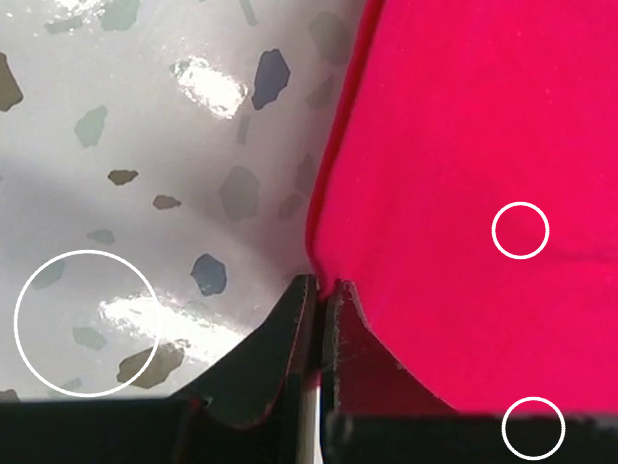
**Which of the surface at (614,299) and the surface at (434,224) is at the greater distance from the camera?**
surface at (614,299)

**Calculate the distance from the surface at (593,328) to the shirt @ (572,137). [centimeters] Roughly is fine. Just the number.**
11

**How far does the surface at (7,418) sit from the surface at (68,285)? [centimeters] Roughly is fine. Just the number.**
16

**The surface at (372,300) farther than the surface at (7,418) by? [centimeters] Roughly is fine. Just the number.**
20

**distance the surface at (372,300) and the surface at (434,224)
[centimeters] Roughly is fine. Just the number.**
4

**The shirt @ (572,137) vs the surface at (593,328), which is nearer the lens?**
shirt @ (572,137)

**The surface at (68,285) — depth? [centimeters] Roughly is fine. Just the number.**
19

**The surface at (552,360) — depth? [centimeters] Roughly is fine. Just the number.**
28

